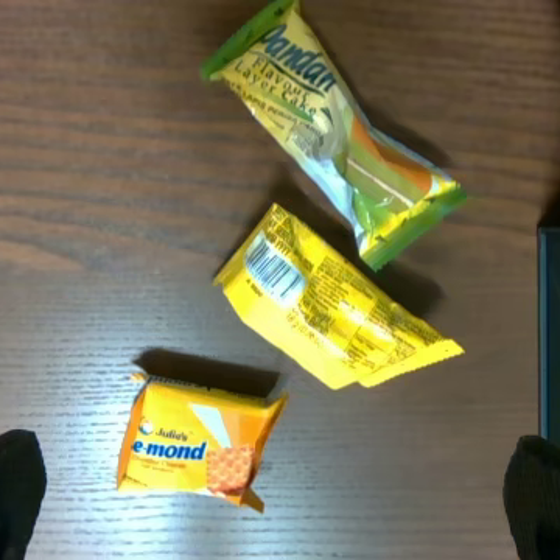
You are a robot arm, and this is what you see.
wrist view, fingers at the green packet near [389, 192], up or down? up
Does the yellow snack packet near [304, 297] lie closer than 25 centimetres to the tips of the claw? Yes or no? yes
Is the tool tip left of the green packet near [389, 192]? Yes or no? yes
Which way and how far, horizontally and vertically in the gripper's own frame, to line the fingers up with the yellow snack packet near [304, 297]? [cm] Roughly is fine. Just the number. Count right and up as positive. 1, -3
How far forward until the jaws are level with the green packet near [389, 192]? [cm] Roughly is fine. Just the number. 14
